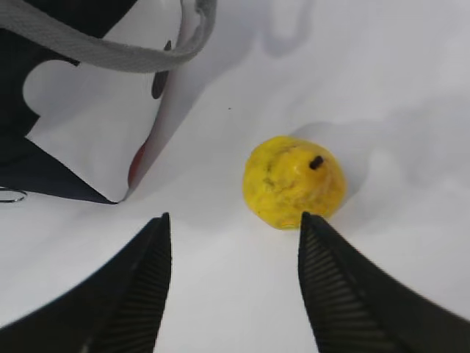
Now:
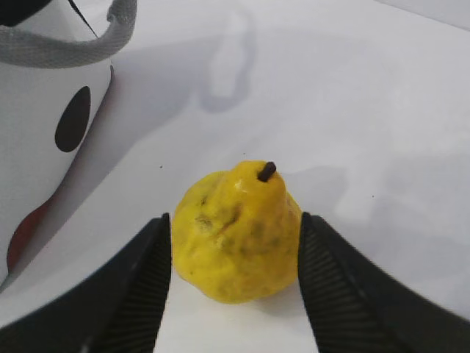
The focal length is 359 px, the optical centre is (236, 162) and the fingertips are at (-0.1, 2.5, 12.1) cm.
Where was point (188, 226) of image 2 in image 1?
[257, 182]
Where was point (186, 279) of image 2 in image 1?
[256, 214]
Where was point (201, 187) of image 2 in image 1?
[266, 152]
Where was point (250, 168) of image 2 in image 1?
[304, 159]
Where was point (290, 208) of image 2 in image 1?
[331, 177]
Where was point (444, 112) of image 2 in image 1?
out of view
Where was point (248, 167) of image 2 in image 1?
[303, 158]
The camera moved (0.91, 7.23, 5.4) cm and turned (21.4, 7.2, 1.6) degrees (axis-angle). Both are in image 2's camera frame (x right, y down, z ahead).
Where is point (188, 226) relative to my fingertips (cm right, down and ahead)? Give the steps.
Same point in image 1: (257, 182)
Lens distortion: small
Without the rotation = (257, 182) rotated by (-21.4, -7.2, -1.6) degrees = (214, 326)
Shift in y = 326 - 226 = 100 px
Pixels from centre = 326 - 162 = 164 px
Depth = (focal length * move down - pixels from centre * move ahead) / shift = (359 * 7.23 - 164 * 5.4) / 100 = (2595.57 - 885.6) / 100 = 1709.97 / 100 = 17.1 cm
Right of the camera = (x - centre x) * depth / focal length = (188 - 236) * 17.1 / 359 = -2.3 cm
Down from the camera = (y - centre y) * depth / focal length = (226 - 162) * 17.1 / 359 = 3.0 cm
Offset = (right, down, depth) - fingertips = (-2.3, 3.0, 17.1) - (-0.1, 2.5, 12.1) = (-2.2, 0.5, 5.0) cm
Would the fingertips close on that exact spot? no
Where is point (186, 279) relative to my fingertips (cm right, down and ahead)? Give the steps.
Same point in image 1: (256, 214)
Lens distortion: small
Without the rotation = (256, 214) rotated by (-21.4, -7.2, -1.6) degrees = (214, 367)
Shift in y = 367 - 279 = 88 px
Pixels from centre = 367 - 162 = 205 px
Depth = (focal length * move down - pixels from centre * move ahead) / shift = (359 * 7.23 - 205 * 5.4) / 88 = (2595.57 - 1107) / 88 = 1488.57 / 88 = 16.9 cm
Right of the camera = (x - centre x) * depth / focal length = (186 - 236) * 16.9 / 359 = -2.4 cm
Down from the camera = (y - centre y) * depth / focal length = (279 - 162) * 16.9 / 359 = 5.5 cm
Offset = (right, down, depth) - fingertips = (-2.4, 5.5, 16.9) - (-0.1, 2.5, 12.1) = (-2.3, 3.0, 4.8) cm
Would the fingertips close on that exact spot? no
